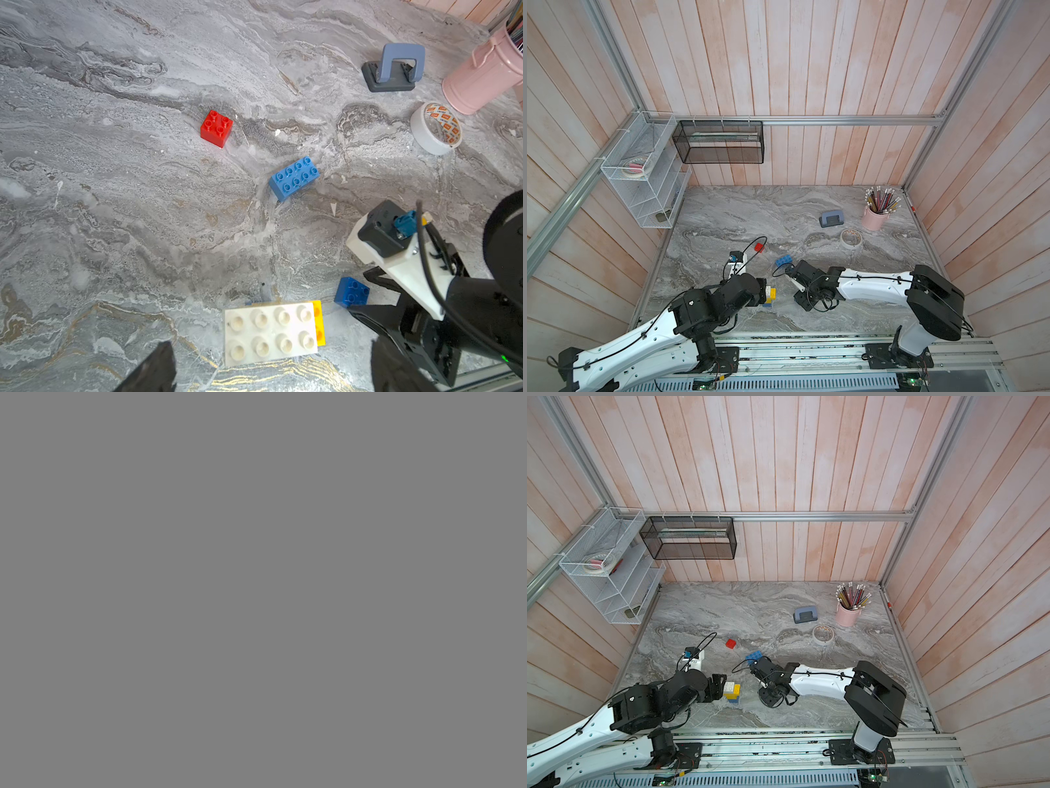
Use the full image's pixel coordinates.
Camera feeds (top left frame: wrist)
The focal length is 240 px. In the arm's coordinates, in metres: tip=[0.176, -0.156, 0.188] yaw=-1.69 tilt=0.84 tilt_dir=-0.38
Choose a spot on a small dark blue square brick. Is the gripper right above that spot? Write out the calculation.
Small dark blue square brick: pixel (352, 290)
Going straight down, the gripper lands at: (245, 329)
Gap right in the picture ≈ 0.143 m
Gap up in the picture ≈ 0.026 m
Picture right, in the arm's axes = (cos(yaw), sin(yaw)) = (cos(-1.69), sin(-1.69)) = (-0.119, -0.993)
Picture up, in the arm's axes = (-sin(yaw), cos(yaw)) = (0.993, -0.119)
Move = gap right × picture right + gap up × picture up = 0.143 × (-0.119, -0.993) + 0.026 × (0.993, -0.119) = (0.009, -0.145) m
New position = tip + move = (0.176, -0.156) + (0.009, -0.145) = (0.185, -0.301) m
Distance to move = √(0.009² + (-0.145)²) = 0.145 m
Lined up (within 0.02 m)? 0.145 ≥ 0.02, so no
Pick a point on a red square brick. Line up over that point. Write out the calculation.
Red square brick: pixel (215, 128)
Going straight down, the gripper lands at: (245, 329)
Gap right in the picture ≈ -0.029 m
Gap up in the picture ≈ 0.211 m
Picture right, in the arm's axes = (cos(yaw), sin(yaw)) = (cos(-1.69), sin(-1.69)) = (-0.119, -0.993)
Picture up, in the arm's axes = (-sin(yaw), cos(yaw)) = (0.993, -0.119)
Move = gap right × picture right + gap up × picture up = -0.029 × (-0.119, -0.993) + 0.211 × (0.993, -0.119) = (0.213, 0.004) m
New position = tip + move = (0.176, -0.156) + (0.213, 0.004) = (0.389, -0.152) m
Distance to move = √(0.213² + 0.004²) = 0.213 m
Lined up before moving (within 0.02 m)? 0.213 ≥ 0.02, so no
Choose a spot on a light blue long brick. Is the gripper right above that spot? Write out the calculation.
Light blue long brick: pixel (294, 177)
Going straight down, the gripper lands at: (245, 329)
Gap right in the picture ≈ 0.074 m
Gap up in the picture ≈ 0.159 m
Picture right, in the arm's axes = (cos(yaw), sin(yaw)) = (cos(-1.69), sin(-1.69)) = (-0.119, -0.993)
Picture up, in the arm's axes = (-sin(yaw), cos(yaw)) = (0.993, -0.119)
Move = gap right × picture right + gap up × picture up = 0.074 × (-0.119, -0.993) + 0.159 × (0.993, -0.119) = (0.149, -0.092) m
New position = tip + move = (0.176, -0.156) + (0.149, -0.092) = (0.325, -0.248) m
Distance to move = √(0.149² + (-0.092)²) = 0.175 m
Lined up (within 0.02 m)? 0.175 ≥ 0.02, so no
